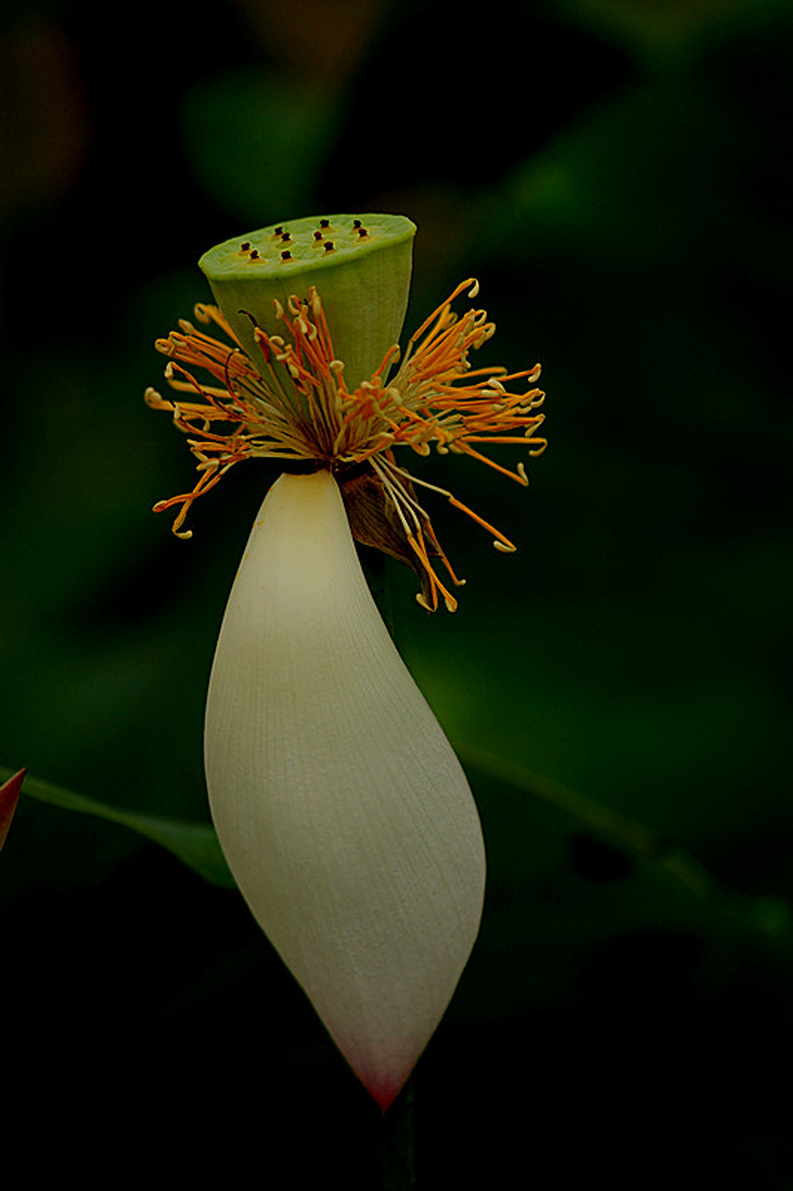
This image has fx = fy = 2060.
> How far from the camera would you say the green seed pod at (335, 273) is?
~341 mm
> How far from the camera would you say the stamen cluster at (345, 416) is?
~361 mm
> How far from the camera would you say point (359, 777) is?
~331 mm
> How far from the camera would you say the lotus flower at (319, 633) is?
~333 mm
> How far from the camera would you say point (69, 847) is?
~397 mm
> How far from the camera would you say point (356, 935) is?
~331 mm
